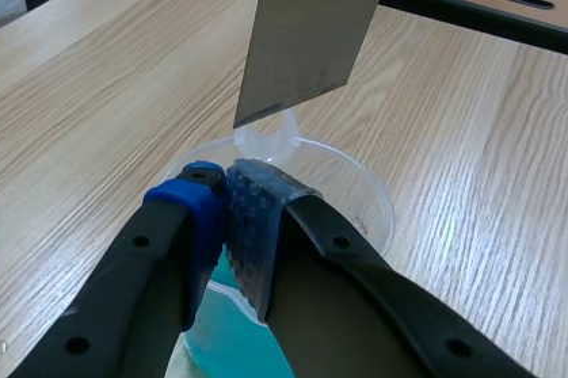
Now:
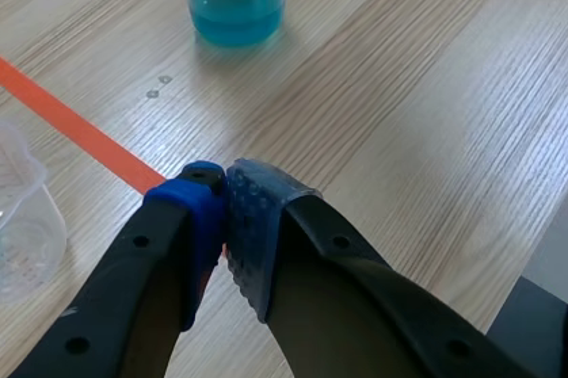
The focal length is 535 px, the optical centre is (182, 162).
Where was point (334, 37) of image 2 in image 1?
hidden
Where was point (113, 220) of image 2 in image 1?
out of view
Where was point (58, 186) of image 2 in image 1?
out of view
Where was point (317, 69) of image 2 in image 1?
out of view
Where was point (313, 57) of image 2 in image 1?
out of view
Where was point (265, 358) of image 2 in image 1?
out of view
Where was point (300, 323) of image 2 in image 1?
on the gripper
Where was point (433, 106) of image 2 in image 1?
out of view
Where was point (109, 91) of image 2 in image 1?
out of view
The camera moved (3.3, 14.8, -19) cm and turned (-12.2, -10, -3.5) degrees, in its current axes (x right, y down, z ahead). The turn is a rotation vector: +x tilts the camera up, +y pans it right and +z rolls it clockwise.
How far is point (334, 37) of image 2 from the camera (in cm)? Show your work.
Match in image 1: hidden, so can't triangulate
Depth by eye ~ 43.7 cm
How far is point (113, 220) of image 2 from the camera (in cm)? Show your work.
Match in image 1: out of view, so can't triangulate
Depth by eye ~ 35.7 cm
